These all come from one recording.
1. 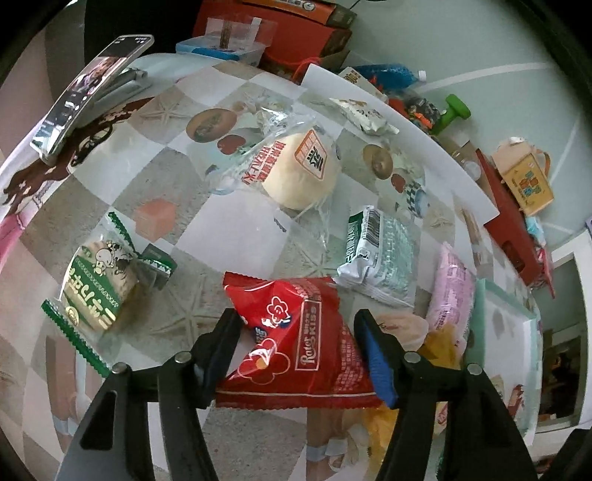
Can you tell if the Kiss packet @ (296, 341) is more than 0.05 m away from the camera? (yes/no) Yes.
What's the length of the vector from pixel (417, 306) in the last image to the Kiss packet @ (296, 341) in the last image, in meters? It's about 0.14 m.
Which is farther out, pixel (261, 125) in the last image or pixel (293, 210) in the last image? Pixel (261, 125) in the last image, it's more distant.
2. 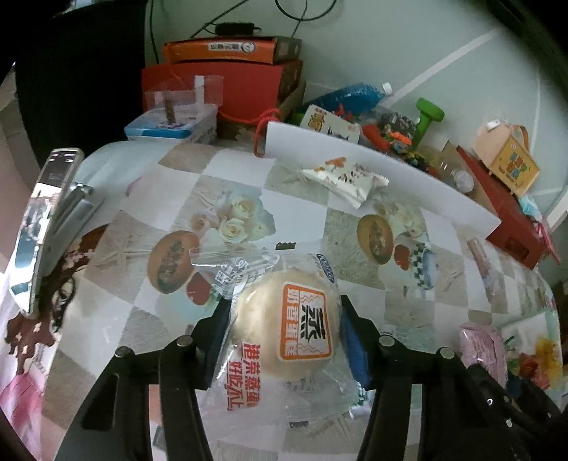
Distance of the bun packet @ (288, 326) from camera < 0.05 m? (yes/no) No.
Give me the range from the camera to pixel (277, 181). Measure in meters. 0.20 m from the camera.
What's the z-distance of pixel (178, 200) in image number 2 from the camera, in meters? It's about 0.18 m away.
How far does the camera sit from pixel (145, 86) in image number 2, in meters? Its depth is about 0.29 m.
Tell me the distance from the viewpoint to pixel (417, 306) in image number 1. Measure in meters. The depth is 0.17 m.
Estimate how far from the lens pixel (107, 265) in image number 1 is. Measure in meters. That's 0.09 m.
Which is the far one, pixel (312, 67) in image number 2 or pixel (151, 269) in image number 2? Farther: pixel (312, 67) in image number 2
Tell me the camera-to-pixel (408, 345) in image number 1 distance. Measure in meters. Somewhere near 0.11 m.
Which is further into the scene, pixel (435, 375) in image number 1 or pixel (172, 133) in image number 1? Pixel (172, 133) in image number 1 is the farther one.
